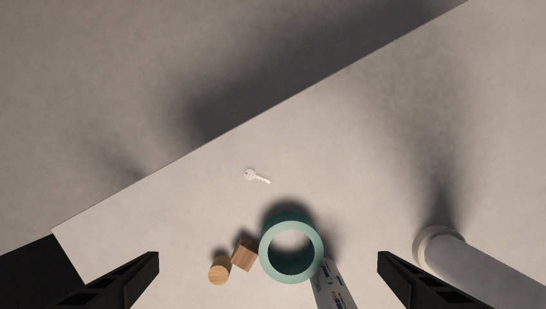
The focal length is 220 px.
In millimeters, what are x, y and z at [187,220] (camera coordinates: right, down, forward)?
(-156, 120, 401)

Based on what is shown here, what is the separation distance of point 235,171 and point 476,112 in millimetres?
438

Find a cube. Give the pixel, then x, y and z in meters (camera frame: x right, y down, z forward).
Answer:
[244,253], at (-0.047, 0.166, 0.369)

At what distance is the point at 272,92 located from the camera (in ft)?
3.764

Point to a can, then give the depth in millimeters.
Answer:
(331, 288), 320 millimeters

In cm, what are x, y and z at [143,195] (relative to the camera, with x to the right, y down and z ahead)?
(-23.2, 7.3, 39.8)

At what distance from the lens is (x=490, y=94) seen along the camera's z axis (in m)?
0.388

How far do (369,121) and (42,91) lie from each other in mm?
1575

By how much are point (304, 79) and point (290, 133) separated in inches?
33.07

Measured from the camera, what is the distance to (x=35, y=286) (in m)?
0.514

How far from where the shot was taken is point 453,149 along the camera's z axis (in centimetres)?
39.4

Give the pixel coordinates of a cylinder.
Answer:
[220, 270]

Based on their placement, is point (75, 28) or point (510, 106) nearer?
point (510, 106)

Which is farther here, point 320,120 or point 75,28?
point 75,28

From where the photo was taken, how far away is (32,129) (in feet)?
3.791

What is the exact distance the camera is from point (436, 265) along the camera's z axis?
358 mm

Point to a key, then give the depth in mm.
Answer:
[253,176], 393 mm

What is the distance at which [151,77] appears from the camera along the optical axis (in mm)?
1140

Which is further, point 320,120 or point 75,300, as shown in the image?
point 320,120

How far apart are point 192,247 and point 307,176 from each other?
24.6 cm

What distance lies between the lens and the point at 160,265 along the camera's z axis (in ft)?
1.335
